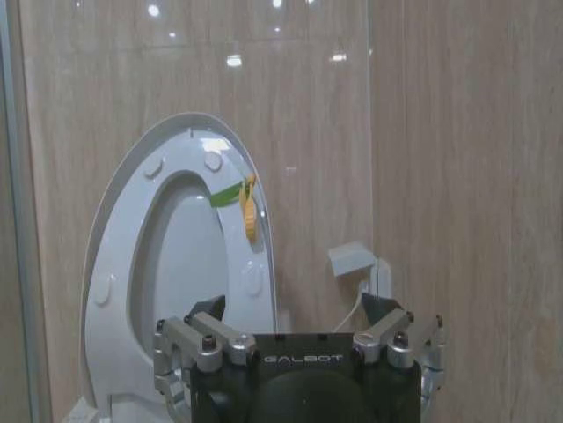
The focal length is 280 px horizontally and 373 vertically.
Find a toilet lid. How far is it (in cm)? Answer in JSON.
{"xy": [167, 251], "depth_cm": 62.2}
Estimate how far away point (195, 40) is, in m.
0.880
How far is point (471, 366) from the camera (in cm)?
48.6
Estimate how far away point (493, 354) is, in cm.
42.7
